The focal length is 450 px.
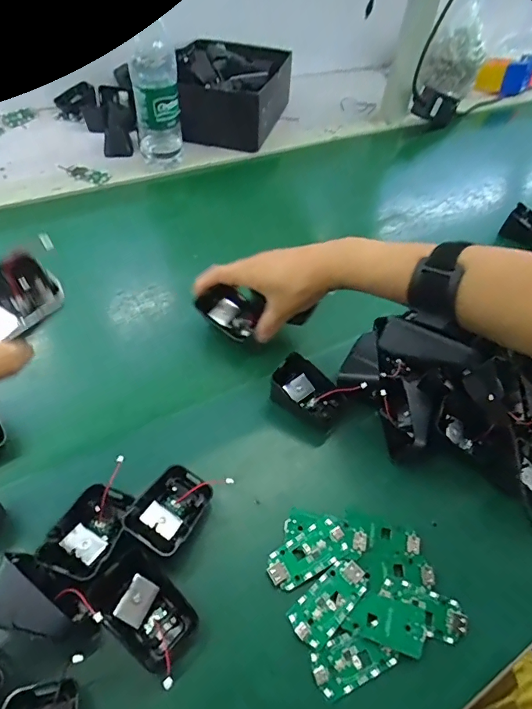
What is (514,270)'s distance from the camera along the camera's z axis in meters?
0.318

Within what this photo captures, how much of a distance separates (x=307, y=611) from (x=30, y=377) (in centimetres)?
33.9

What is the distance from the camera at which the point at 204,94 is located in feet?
2.371

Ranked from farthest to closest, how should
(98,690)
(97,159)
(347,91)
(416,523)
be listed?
(347,91)
(97,159)
(416,523)
(98,690)

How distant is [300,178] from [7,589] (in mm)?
1016

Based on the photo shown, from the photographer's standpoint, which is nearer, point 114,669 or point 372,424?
point 114,669

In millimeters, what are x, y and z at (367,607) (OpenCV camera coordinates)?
(74, 186, 329)

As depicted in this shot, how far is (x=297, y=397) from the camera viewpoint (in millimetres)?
418

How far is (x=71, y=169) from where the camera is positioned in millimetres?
666

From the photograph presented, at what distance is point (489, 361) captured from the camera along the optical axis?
16.32 inches

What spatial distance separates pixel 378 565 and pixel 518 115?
128.6cm

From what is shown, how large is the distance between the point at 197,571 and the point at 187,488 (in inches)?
2.45

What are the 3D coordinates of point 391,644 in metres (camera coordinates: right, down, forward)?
(0.088, 0.205, 0.317)

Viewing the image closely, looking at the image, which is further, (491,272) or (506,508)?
(506,508)

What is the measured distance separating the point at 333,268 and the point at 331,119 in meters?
0.742

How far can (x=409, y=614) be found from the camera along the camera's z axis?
1.072ft

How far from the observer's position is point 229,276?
0.437 meters

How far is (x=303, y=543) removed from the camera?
1.151 feet

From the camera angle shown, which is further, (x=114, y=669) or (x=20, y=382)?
(x=20, y=382)

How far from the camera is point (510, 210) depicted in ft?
2.146

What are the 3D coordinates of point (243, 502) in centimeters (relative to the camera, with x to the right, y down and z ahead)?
(-1.9, 12.4, 37.6)

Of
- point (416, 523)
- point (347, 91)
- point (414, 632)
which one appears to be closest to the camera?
point (414, 632)

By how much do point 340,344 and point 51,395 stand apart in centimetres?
31.3
